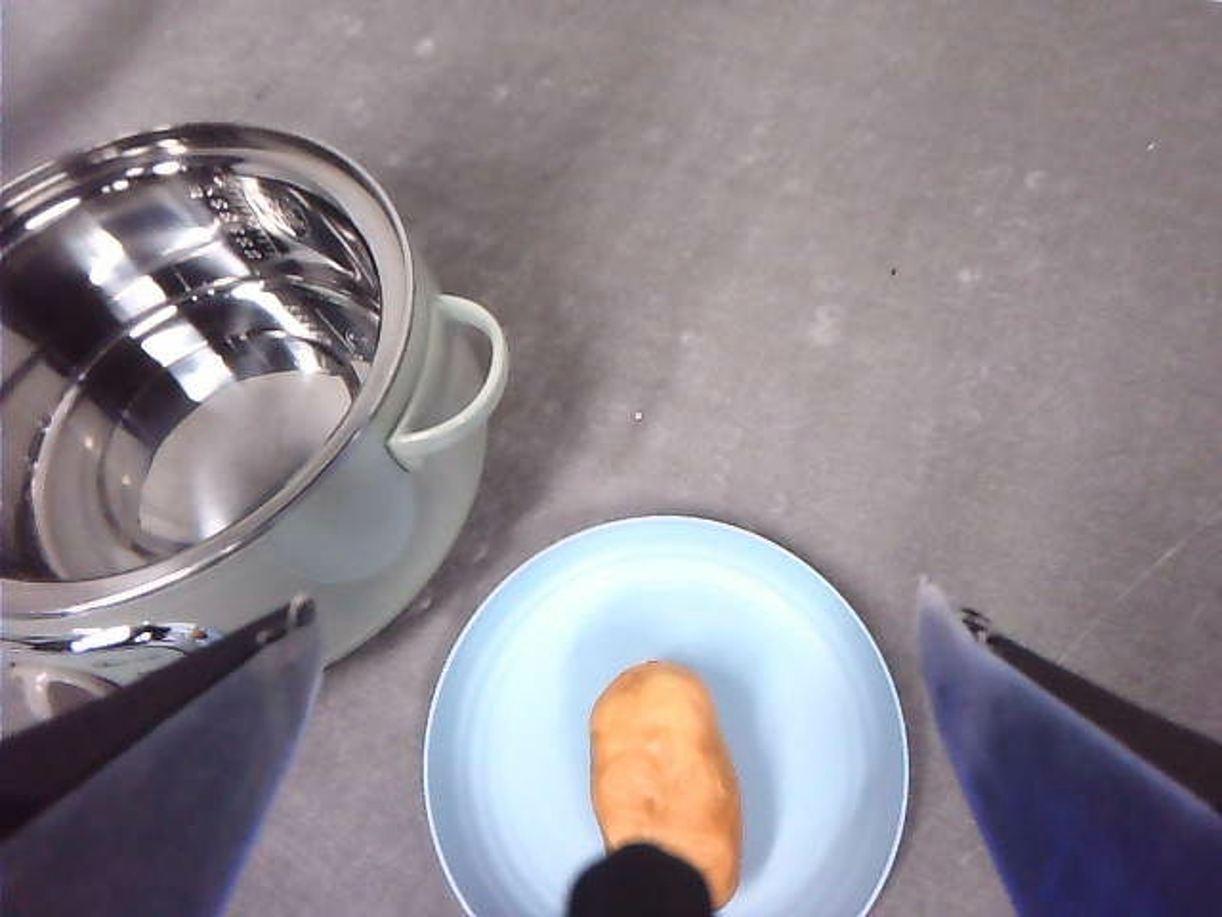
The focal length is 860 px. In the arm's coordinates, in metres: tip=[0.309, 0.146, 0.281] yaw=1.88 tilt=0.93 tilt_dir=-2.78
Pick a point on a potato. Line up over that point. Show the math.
Potato: at (663, 774)
Spot straight below the gripper: (660, 839)
Offset right in the picture ≈ 0.002 m
Offset up in the picture ≈ 0.022 m
Picture right, in the arm's axes = (cos(yaw), sin(yaw)) = (cos(1.88), sin(1.88)) = (-0.304, 0.953)
Picture up, in the arm's axes = (-sin(yaw), cos(yaw)) = (-0.953, -0.304)
Move = offset right * picture right + offset up * picture up = 0.002 * (-0.304, 0.953) + 0.022 * (-0.953, -0.304) = (-0.022, -0.005) m
Goal = tip + move = (0.309, 0.146) + (-0.022, -0.005) = (0.287, 0.141) m
Distance to move = sqrt((-0.022)^2 + (-0.005)^2) = 0.023 m
Lined up before moving (within 0.02 m)? 0.023 >= 0.02, so no
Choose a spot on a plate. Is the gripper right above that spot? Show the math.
Plate: at (802, 652)
Spot straight below the gripper: (660, 839)
Offset right in the picture ≈ 0.064 m
Offset up in the picture ≈ 0.082 m
Picture right, in the arm's axes = (cos(yaw), sin(yaw)) = (cos(1.88), sin(1.88)) = (-0.304, 0.953)
Picture up, in the arm's axes = (-sin(yaw), cos(yaw)) = (-0.953, -0.304)
Move = offset right * picture right + offset up * picture up = 0.064 * (-0.304, 0.953) + 0.082 * (-0.953, -0.304) = (-0.098, 0.036) m
Goal = tip + move = (0.309, 0.146) + (-0.098, 0.036) = (0.211, 0.182) m
Distance to move = sqrt((-0.098)^2 + 0.036^2) = 0.104 m
Lined up (within 0.02 m)? 0.104 >= 0.02, so no
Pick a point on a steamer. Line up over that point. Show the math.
Steamer: at (193, 365)
Spot straight below the gripper: (660, 839)
Offset right in the picture ≈ -0.245 m
Offset up in the picture ≈ 0.234 m
Picture right, in the arm's axes = (cos(yaw), sin(yaw)) = (cos(1.88), sin(1.88)) = (-0.304, 0.953)
Picture up, in the arm's axes = (-sin(yaw), cos(yaw)) = (-0.953, -0.304)
Move = offset right * picture right + offset up * picture up = -0.245 * (-0.304, 0.953) + 0.234 * (-0.953, -0.304) = (-0.149, -0.305) m
Goal = tip + move = (0.309, 0.146) + (-0.149, -0.305) = (0.160, -0.159) m
Distance to move = sqrt((-0.149)^2 + (-0.305)^2) = 0.339 m
Lined up before moving (within 0.02 m)? 0.339 >= 0.02, so no
